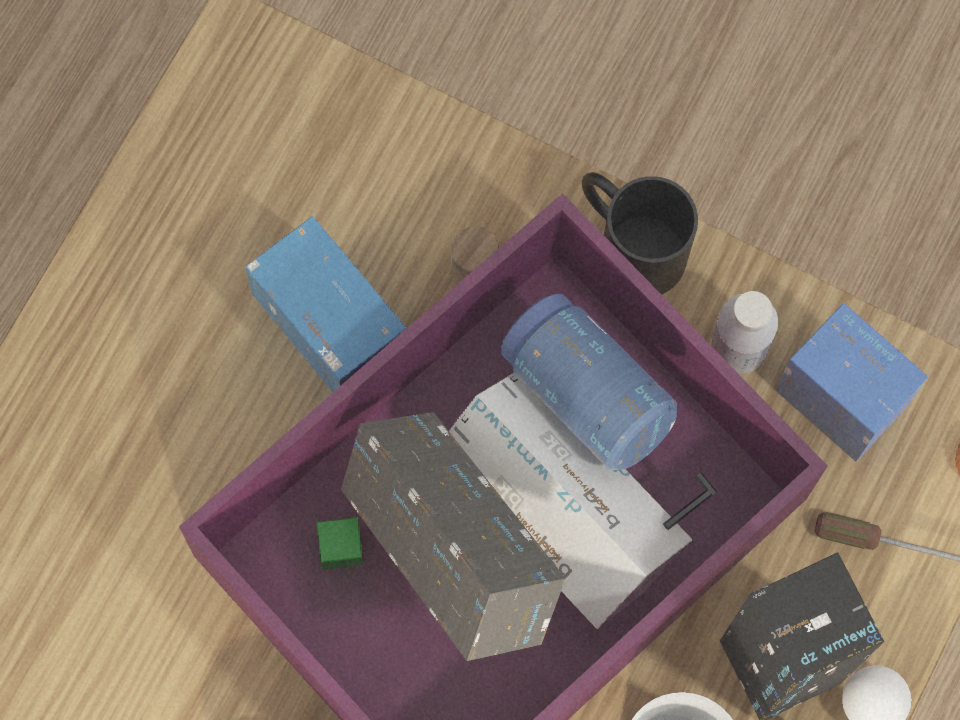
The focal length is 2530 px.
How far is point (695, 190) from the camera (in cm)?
292.1
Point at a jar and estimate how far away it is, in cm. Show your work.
Pixel: (589, 382)
Endpoints: (522, 315), (654, 447)
Size in the image = sqrt((654 - 522)^2 + (447 - 315)^2) = 187 px
True size ≈ 14.7 cm
Depth = focal length * true size / size in the image = 2530 * 14.7 / 187 = 198.9 cm
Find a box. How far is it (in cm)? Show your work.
Pixel: (569, 499)
Endpoints: (471, 401), (647, 587)
Size in the image = sqrt((647 - 471)^2 + (587 - 401)^2) = 256 px
True size ≈ 19.9 cm
Depth = focal length * true size / size in the image = 2530 * 19.9 / 256 = 196.7 cm
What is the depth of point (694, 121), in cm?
294.4
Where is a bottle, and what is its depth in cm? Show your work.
Pixel: (745, 331)
Endpoints: (717, 319), (771, 342)
Size in the image = sqrt((771 - 717)^2 + (342 - 319)^2) = 59 px
True size ≈ 4.7 cm
Depth = focal length * true size / size in the image = 2530 * 4.7 / 59 = 201.5 cm
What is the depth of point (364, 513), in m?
1.954
